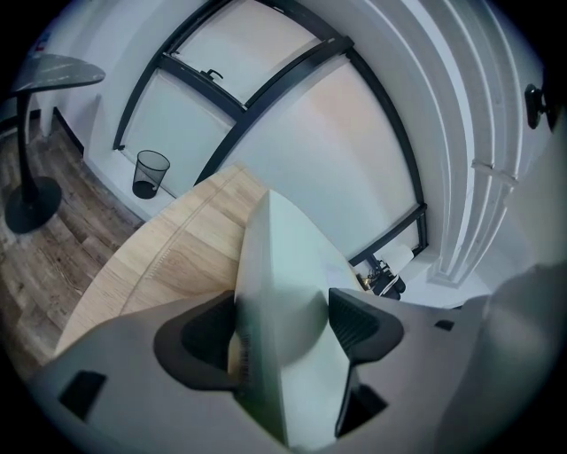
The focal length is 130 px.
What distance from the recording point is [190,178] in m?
0.81

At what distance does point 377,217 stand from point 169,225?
4.722 ft

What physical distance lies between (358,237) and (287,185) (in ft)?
2.89

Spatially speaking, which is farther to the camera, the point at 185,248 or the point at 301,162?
the point at 301,162

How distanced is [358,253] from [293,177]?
1.10 meters

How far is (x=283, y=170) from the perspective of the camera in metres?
0.86

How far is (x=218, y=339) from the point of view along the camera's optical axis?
0.06 meters

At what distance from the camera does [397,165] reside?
2.827 feet

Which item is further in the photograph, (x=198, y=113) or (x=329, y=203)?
(x=329, y=203)

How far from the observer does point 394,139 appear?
751mm

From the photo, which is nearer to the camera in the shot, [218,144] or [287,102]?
[287,102]

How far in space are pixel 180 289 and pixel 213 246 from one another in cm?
7.2

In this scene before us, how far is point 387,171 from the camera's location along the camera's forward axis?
0.89m

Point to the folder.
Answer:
(288,265)

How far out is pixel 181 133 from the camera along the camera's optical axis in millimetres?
640

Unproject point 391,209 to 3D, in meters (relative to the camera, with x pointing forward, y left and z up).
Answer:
(1.092, -1.033, 0.164)

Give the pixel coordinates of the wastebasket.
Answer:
(150, 173)

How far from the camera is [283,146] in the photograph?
0.78 meters

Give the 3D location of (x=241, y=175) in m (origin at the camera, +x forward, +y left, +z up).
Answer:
(0.407, 0.139, 0.167)
